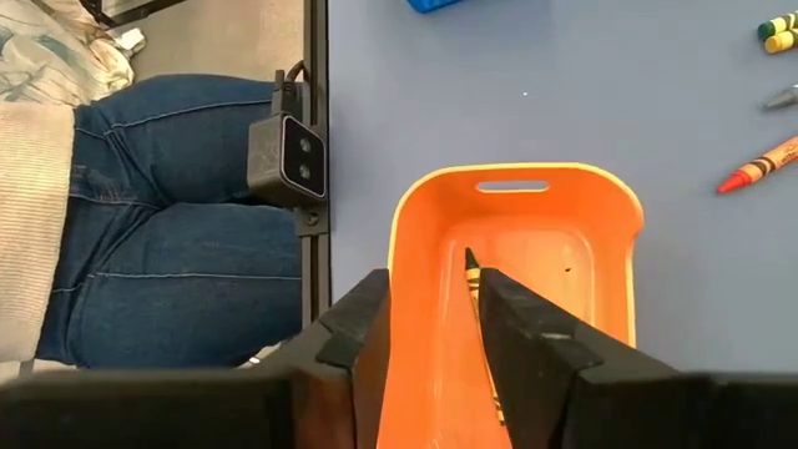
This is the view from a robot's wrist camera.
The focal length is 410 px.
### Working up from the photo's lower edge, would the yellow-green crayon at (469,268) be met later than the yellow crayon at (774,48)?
no

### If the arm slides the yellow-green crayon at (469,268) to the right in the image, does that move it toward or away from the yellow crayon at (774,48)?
toward

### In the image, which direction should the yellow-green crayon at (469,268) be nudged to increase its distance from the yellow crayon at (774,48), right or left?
left

